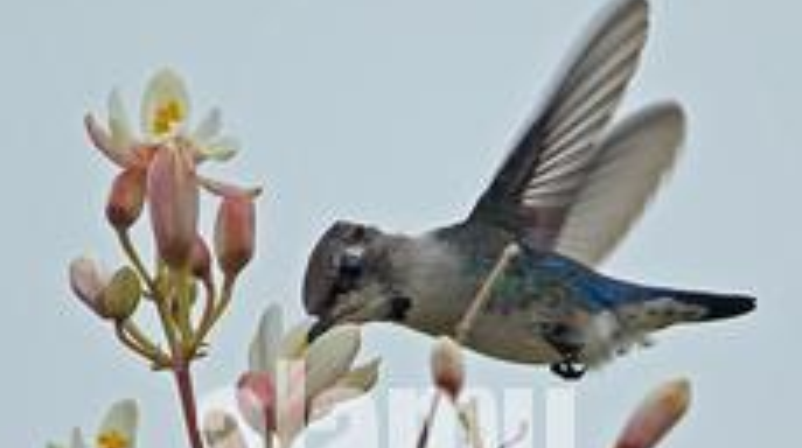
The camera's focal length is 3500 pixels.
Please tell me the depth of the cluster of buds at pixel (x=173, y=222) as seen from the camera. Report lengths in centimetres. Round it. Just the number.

45

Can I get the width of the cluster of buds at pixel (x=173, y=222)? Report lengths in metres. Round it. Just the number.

0.02

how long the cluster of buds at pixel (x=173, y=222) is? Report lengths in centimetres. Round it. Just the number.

4

